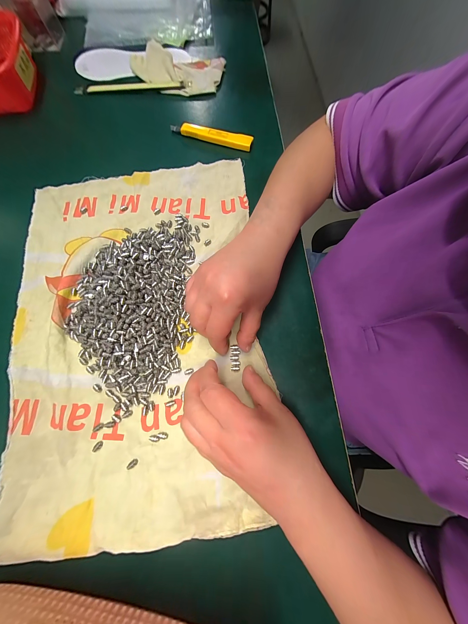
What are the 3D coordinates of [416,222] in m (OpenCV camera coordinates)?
(0.164, -0.081, 0.179)

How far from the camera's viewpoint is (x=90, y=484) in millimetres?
197

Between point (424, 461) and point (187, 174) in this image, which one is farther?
point (187, 174)

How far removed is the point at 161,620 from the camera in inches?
6.23

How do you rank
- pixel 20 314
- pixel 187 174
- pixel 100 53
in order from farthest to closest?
pixel 100 53 → pixel 187 174 → pixel 20 314

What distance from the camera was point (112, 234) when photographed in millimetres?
272

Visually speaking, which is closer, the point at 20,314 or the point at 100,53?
the point at 20,314

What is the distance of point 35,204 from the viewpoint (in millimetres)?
288

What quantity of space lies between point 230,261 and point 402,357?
0.17m

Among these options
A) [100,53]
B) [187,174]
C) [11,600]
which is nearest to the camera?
[11,600]

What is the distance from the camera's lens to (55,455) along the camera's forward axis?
0.21m

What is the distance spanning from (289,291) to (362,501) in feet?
1.74

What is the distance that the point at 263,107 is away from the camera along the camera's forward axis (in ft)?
1.13

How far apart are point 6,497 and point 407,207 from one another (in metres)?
0.48

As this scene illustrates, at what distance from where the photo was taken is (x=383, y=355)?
0.19 metres

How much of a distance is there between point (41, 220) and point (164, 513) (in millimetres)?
392

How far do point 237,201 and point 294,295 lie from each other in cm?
15.7

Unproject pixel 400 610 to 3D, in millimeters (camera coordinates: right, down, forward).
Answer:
(111, 200, 133)

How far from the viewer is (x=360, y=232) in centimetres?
22.2

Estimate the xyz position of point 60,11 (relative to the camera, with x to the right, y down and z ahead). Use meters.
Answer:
(-0.375, -0.650, 0.429)

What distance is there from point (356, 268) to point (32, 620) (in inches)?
15.92

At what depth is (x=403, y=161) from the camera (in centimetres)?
18.9

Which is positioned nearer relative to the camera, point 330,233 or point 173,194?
point 173,194
